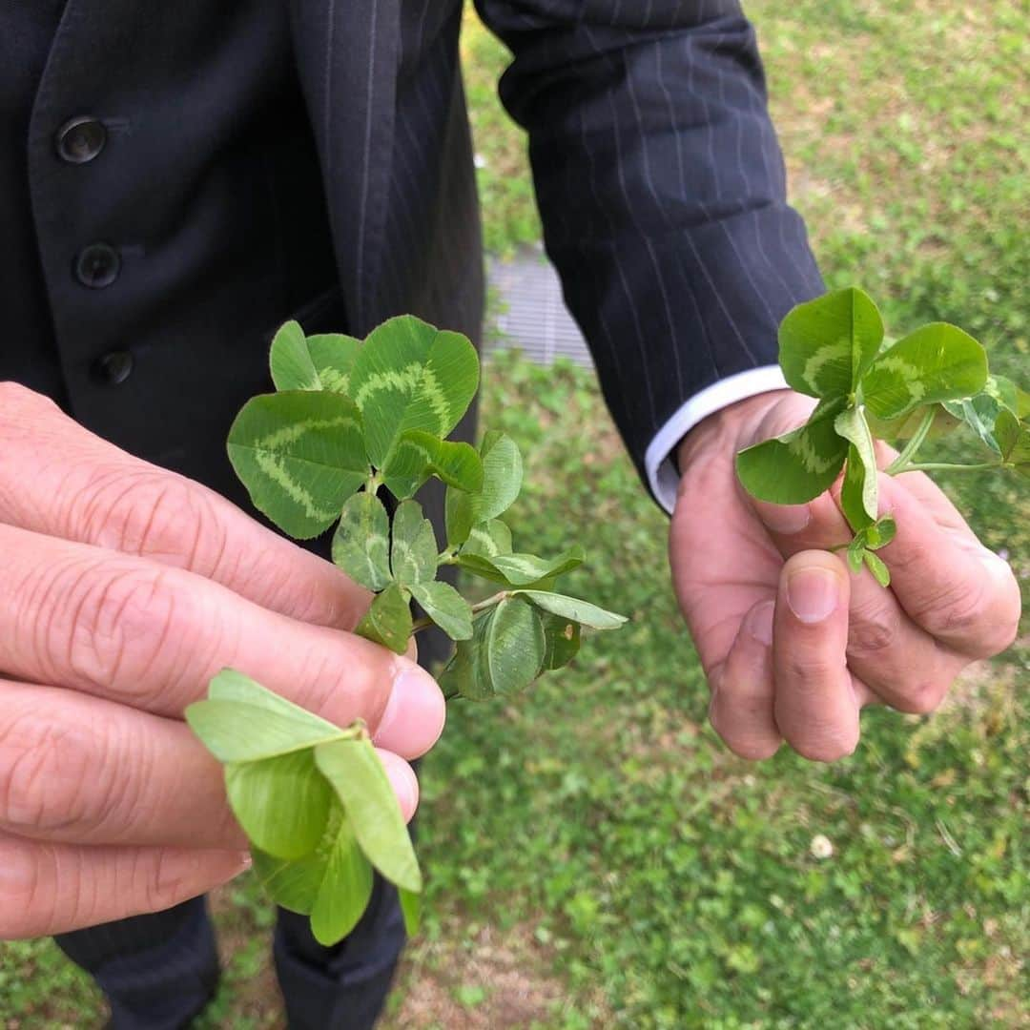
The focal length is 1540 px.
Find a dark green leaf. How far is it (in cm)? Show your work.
Position in the image: (411, 382)
Opposite edges: (365, 442), (450, 333)
Size in pixels = √((450 - 365)² + (442 - 333)²) = 138 px
Physical size ≈ 3.4 cm
Distance = focal length × physical size / size in pixels = 1540 × 3.4 / 138 = 37.9 cm
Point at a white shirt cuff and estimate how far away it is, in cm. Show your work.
Position in the image: (693, 416)
Opposite edges: (647, 478), (777, 364)
Size in pixels = √((777 - 647)² + (478 - 364)²) = 173 px
Physical size ≈ 6.5 cm
Distance = focal length × physical size / size in pixels = 1540 × 6.5 / 173 = 57.9 cm
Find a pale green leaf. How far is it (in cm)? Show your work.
Position in the image: (371, 808)
Opposite edges: (338, 744), (412, 890)
Size in pixels = √((412 - 338)² + (890 - 744)²) = 164 px
Physical size ≈ 3.4 cm
Distance = focal length × physical size / size in pixels = 1540 × 3.4 / 164 = 31.9 cm
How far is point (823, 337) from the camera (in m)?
0.39
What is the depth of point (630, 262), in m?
0.62
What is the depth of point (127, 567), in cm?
38.1
